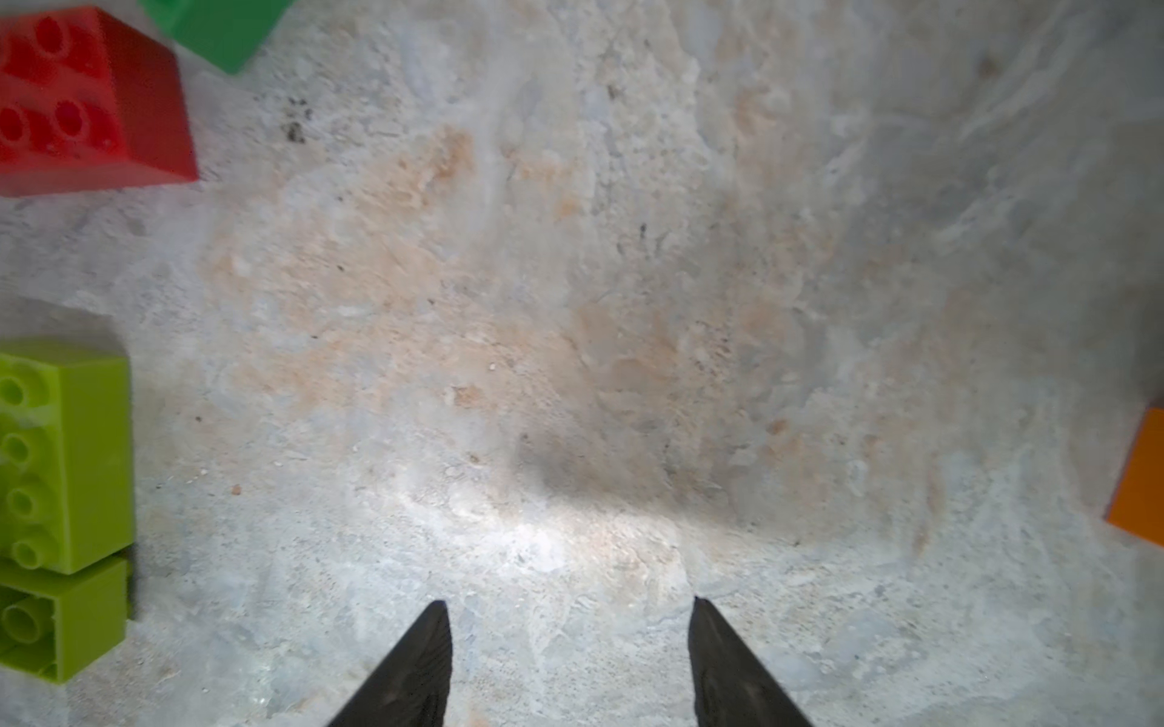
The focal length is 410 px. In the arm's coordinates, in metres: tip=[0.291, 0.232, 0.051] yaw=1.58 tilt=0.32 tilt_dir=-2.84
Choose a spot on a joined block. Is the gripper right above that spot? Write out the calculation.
Joined block: pixel (82, 385)
Going straight down, the gripper lands at: (579, 531)
Offset right in the image ≈ -0.151 m
Offset up in the image ≈ 0.043 m
Image right, in the arm's axes = (cos(yaw), sin(yaw)) = (cos(1.58), sin(1.58)) = (-0.009, 1.000)
Image up, in the arm's axes = (-sin(yaw), cos(yaw)) = (-1.000, -0.009)
Move = offset right * image right + offset up * image up = -0.151 * (-0.009, 1.000) + 0.043 * (-1.000, -0.009) = (-0.042, -0.151) m
Goal = tip + move = (0.291, 0.232) + (-0.042, -0.151) = (0.249, 0.081) m
Length of the move = sqrt((-0.042)^2 + (-0.151)^2) = 0.157 m
Lined up (within 0.02 m)? 0.157 >= 0.02, so no
